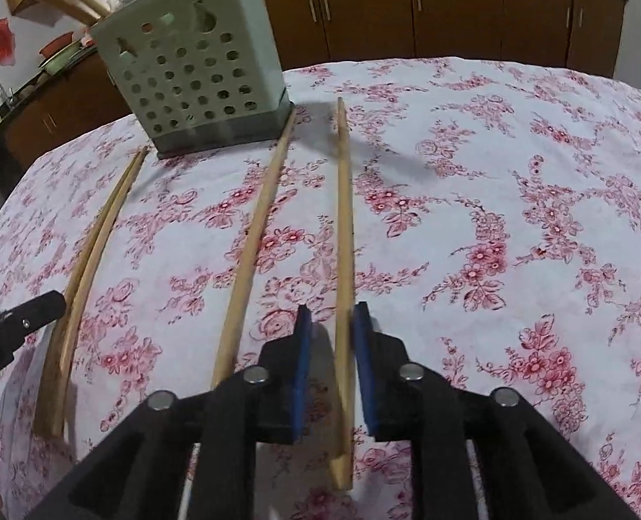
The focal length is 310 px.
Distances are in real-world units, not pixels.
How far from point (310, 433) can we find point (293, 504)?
0.103 feet

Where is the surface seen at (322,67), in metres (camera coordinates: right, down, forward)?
(0.001, -0.215, 0.303)

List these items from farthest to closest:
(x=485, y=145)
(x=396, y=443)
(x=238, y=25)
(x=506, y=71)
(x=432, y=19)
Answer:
(x=432, y=19) > (x=506, y=71) > (x=485, y=145) > (x=238, y=25) > (x=396, y=443)

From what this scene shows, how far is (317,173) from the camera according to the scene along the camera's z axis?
0.641 feet

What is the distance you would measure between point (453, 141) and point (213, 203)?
0.170 meters

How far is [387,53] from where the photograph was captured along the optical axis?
3.680 feet

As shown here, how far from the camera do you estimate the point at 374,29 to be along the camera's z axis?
1033 mm

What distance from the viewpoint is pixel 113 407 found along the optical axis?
0.409 feet

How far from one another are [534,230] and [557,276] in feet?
0.098

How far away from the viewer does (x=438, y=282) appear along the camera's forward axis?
0.136 metres

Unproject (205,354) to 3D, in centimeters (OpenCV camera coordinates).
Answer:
(-5.4, 4.5, 13.6)

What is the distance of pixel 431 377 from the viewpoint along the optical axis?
7.6cm

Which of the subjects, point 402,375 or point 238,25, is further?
point 238,25

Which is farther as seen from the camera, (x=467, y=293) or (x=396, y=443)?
(x=467, y=293)

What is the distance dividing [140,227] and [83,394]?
12.4 centimetres

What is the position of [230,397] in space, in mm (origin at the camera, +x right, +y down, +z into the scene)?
(-23, 34, 71)

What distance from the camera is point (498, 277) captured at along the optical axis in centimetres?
13.0

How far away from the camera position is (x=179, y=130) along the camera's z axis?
229 mm

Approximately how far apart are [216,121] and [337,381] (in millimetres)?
208

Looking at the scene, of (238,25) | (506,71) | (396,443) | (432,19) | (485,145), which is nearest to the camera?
(396,443)

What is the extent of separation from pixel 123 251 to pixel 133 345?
0.077m

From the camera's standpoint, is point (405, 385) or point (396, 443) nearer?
point (405, 385)

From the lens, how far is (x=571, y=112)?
199mm
